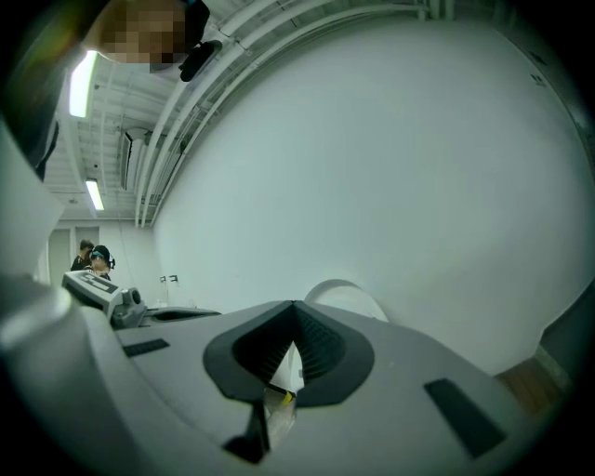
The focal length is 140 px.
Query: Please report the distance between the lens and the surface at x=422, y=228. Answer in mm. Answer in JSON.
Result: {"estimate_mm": 402}
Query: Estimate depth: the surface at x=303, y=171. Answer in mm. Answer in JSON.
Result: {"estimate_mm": 644}
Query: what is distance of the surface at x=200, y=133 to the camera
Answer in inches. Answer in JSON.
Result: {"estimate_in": 49.1}
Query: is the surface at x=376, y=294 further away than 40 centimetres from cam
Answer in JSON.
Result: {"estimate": true}
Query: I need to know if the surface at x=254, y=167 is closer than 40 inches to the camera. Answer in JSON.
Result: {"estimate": true}
